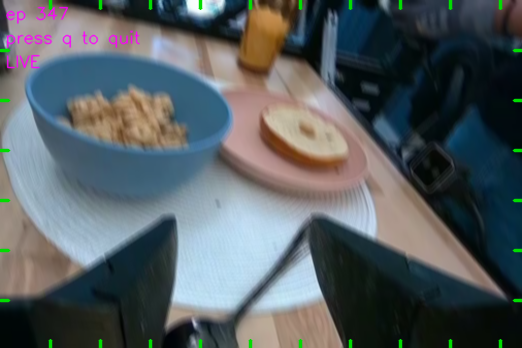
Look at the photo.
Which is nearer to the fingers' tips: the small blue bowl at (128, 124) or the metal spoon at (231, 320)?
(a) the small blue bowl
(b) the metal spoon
(b)
